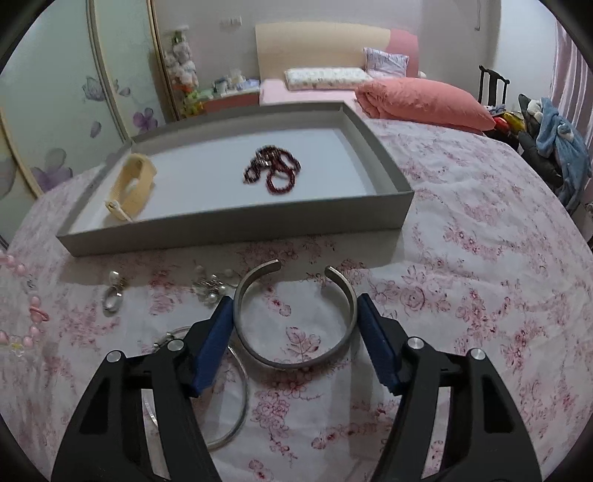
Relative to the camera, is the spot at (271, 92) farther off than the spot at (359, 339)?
Yes

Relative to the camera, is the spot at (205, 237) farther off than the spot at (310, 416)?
Yes

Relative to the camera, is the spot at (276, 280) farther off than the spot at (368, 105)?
No

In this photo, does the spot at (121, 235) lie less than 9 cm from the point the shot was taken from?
No

